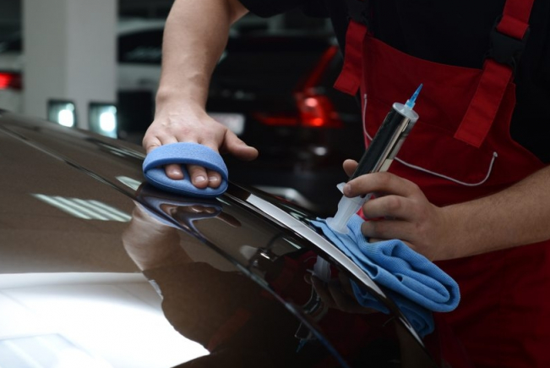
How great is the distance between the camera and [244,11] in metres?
1.51

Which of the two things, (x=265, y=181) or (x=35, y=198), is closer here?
(x=35, y=198)

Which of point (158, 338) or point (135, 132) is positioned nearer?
point (158, 338)

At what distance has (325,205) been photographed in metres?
4.02

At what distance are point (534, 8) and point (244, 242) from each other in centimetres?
62

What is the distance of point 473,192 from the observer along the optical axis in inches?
49.4

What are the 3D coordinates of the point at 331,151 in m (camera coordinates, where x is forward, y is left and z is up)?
(3.97, -0.30, 0.18)

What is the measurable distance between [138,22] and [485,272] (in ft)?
18.8

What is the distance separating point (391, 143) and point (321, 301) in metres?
0.24

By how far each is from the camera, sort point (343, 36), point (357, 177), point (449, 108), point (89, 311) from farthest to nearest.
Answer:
1. point (343, 36)
2. point (449, 108)
3. point (357, 177)
4. point (89, 311)

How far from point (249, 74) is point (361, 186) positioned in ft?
11.6

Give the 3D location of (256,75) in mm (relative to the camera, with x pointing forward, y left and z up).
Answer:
(4322, 109, 632)

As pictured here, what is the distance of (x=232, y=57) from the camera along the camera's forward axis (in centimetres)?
451

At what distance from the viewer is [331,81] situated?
161 inches

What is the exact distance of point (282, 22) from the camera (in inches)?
640

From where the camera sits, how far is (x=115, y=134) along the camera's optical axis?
294 cm

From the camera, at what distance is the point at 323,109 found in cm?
400

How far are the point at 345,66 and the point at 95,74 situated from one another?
17.2 feet

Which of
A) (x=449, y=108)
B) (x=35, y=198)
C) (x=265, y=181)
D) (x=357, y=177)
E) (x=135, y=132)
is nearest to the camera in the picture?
(x=35, y=198)

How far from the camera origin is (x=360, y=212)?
1.22 meters

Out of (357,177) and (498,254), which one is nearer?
(357,177)

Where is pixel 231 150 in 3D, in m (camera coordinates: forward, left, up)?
(1.03, 0.06, 0.05)

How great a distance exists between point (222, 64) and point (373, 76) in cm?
327
